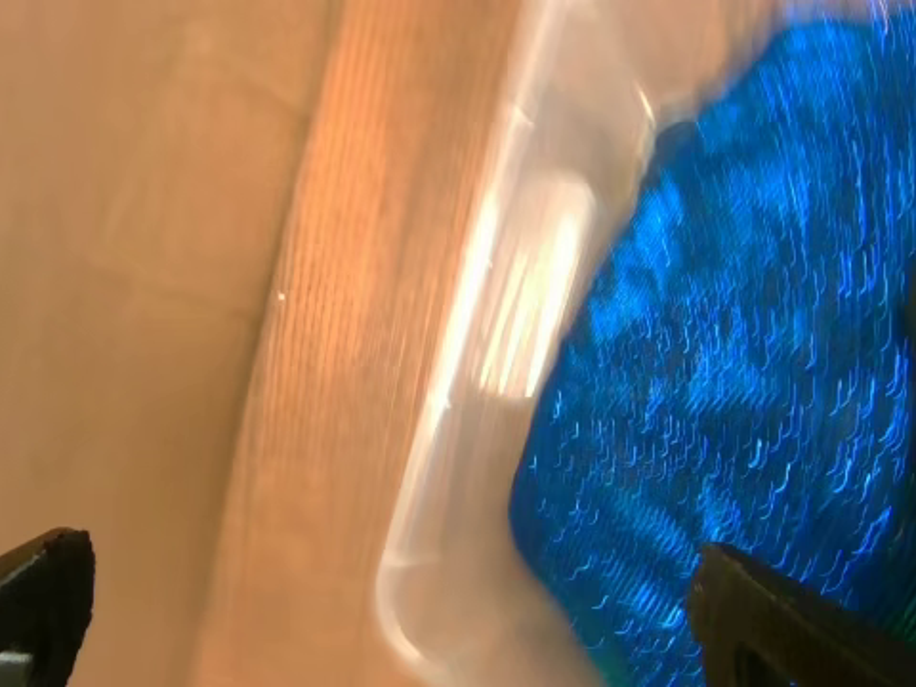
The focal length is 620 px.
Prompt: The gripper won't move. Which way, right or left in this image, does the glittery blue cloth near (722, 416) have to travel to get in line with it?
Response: left

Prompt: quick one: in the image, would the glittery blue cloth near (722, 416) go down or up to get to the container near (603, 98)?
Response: up

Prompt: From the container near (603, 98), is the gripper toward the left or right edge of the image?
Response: left

